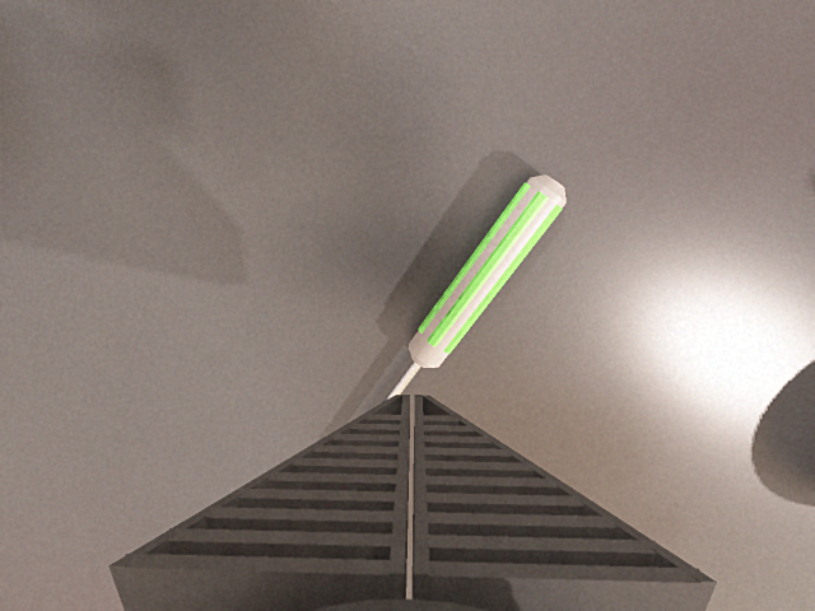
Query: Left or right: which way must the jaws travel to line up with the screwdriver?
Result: Right.
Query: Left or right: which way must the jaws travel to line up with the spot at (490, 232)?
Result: Right.
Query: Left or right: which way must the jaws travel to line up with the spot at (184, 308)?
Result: Left.
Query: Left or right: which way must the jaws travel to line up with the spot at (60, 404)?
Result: Left.
